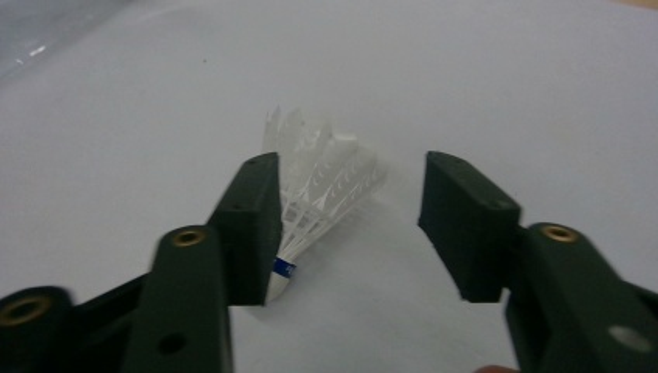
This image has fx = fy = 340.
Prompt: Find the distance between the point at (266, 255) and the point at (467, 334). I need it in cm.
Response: I get 11.0 cm.

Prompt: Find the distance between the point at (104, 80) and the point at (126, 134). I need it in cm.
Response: I get 5.9 cm.

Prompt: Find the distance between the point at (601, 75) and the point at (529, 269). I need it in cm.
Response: I get 23.5 cm.

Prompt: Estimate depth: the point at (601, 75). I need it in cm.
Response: About 22.9 cm from the camera.

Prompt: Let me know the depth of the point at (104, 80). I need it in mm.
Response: Roughly 240 mm from the viewpoint.

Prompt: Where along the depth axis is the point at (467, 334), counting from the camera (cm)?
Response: 14.7 cm from the camera.

